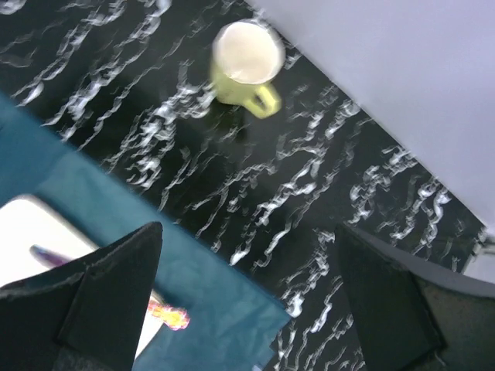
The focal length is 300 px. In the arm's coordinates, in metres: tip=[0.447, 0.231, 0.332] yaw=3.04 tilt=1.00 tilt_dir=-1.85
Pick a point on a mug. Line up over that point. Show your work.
Mug: at (248, 58)
Spot straight below the gripper: (193, 224)
Offset right in the image ≈ 0.060 m
Offset up in the image ≈ 0.217 m
Image right, in the arm's axes = (cos(yaw), sin(yaw)) = (cos(3.04), sin(3.04)) = (-0.995, 0.101)
Image up, in the arm's axes = (-sin(yaw), cos(yaw)) = (-0.101, -0.995)
Move = offset right × image right + offset up × image up = 0.060 × (-0.995, 0.101) + 0.217 × (-0.101, -0.995) = (-0.082, -0.210) m
Goal = tip + move = (0.447, 0.231) + (-0.082, -0.210) = (0.365, 0.021) m
Length of the move = √((-0.082)² + (-0.210)²) = 0.225 m
Lined up before moving (within 0.02 m)? 0.225 ≥ 0.02, so no
